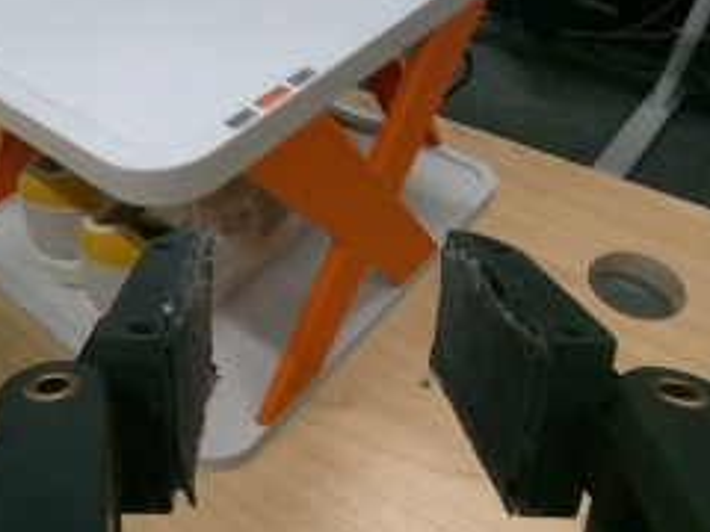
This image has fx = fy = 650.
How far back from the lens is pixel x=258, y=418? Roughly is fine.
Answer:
1 ft
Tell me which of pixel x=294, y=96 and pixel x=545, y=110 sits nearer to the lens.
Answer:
Pixel x=294, y=96
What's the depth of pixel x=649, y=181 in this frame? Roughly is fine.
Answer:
5 ft
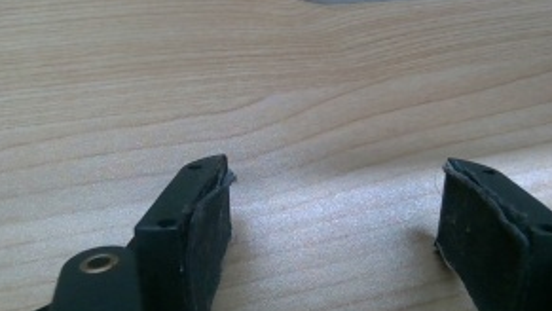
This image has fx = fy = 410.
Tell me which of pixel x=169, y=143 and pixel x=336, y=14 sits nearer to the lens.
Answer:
Pixel x=169, y=143
